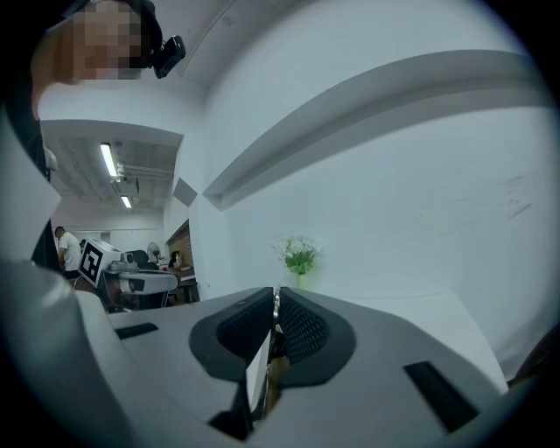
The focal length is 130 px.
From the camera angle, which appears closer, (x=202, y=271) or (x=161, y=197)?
(x=202, y=271)

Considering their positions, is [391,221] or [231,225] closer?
[391,221]

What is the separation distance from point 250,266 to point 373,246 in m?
0.726

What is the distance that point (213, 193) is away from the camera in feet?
3.621

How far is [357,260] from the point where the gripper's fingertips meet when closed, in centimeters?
45.3

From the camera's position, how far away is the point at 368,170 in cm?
40.4

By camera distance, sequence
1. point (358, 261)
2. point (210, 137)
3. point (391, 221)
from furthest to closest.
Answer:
point (210, 137), point (358, 261), point (391, 221)

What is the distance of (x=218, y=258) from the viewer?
1.047 metres

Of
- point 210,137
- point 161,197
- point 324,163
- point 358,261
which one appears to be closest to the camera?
point 358,261

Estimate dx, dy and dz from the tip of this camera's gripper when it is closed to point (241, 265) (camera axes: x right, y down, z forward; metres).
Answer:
(-0.266, 0.258, 0.825)

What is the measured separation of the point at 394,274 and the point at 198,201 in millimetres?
1332

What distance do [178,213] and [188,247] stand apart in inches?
25.66

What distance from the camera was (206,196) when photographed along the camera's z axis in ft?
3.564

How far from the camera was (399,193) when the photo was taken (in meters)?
0.342

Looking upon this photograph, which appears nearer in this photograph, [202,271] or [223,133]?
[223,133]

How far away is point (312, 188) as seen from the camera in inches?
21.92

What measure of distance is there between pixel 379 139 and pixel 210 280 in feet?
4.418

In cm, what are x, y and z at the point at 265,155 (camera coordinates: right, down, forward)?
(-7.5, -38.4, 69.5)

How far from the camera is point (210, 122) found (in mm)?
1017

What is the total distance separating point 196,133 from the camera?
3.635ft

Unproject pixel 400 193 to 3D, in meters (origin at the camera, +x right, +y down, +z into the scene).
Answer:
(0.399, -0.098, 0.340)

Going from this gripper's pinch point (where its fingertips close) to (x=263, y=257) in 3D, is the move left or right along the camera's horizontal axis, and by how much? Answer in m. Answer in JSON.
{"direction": "left", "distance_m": 0.083}

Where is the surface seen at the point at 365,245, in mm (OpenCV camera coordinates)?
(308, 79, 421)

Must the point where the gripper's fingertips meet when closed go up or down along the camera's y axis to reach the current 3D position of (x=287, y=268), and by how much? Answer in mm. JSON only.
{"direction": "down", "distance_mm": 176}

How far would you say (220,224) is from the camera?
1.126 m

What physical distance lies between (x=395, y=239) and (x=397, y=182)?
190mm

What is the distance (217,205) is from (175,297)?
121.49 inches
